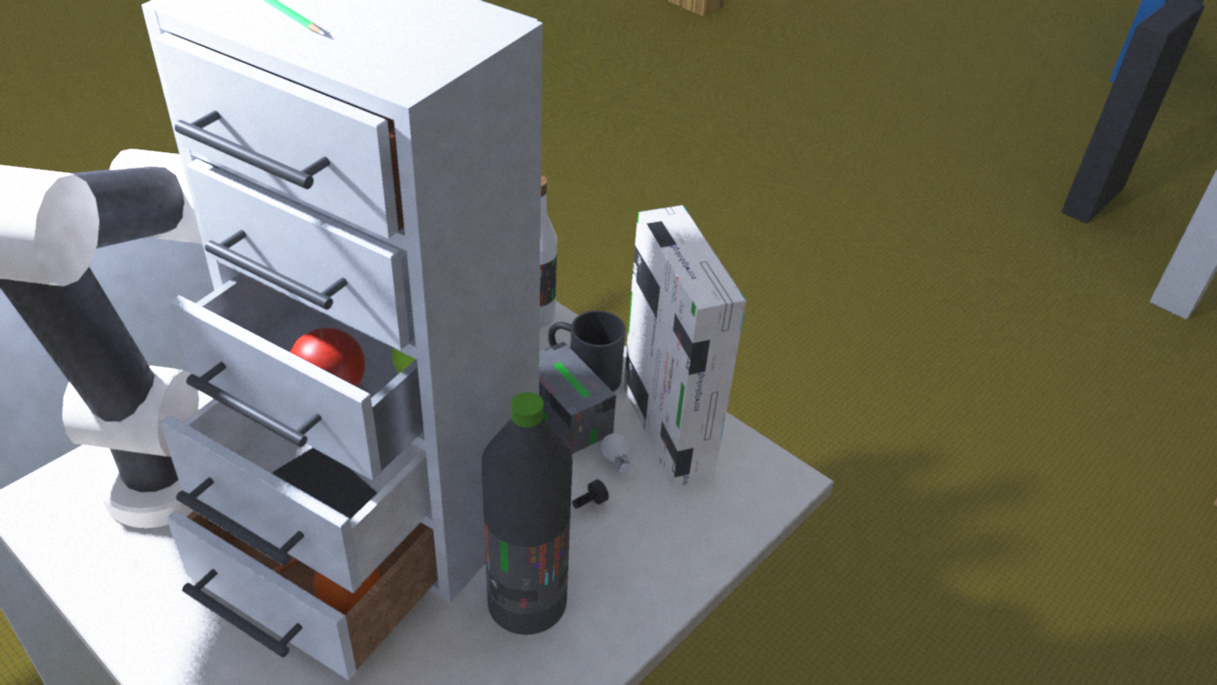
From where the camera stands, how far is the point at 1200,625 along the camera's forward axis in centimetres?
210.5

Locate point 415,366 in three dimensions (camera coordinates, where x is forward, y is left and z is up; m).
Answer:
(0.964, 0.174, -0.022)

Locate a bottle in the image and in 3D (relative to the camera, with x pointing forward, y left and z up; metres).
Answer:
[527, 520], at (1.020, 0.078, -0.170)

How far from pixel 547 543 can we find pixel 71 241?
515 millimetres

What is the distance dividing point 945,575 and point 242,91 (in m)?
1.776

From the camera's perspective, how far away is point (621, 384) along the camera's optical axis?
144.6 cm

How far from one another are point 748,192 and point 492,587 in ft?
7.286

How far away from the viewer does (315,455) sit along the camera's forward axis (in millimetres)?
1133

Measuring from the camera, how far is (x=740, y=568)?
4.035 feet

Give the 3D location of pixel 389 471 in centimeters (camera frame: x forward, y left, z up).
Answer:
(113.3, 23.2, -13.7)

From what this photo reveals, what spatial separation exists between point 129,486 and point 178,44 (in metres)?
0.586

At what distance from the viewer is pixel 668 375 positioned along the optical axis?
1.252 metres

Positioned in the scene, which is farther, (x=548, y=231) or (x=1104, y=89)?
(x=1104, y=89)

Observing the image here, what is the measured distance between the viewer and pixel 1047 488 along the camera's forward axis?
2.351 meters

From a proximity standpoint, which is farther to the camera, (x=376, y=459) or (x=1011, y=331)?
(x=1011, y=331)

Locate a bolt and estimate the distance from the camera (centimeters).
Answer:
(593, 495), 127.7 centimeters

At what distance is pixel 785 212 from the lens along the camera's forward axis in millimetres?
3093

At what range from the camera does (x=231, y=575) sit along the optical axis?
1.093 m

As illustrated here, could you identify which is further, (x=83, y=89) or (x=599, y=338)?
(x=83, y=89)
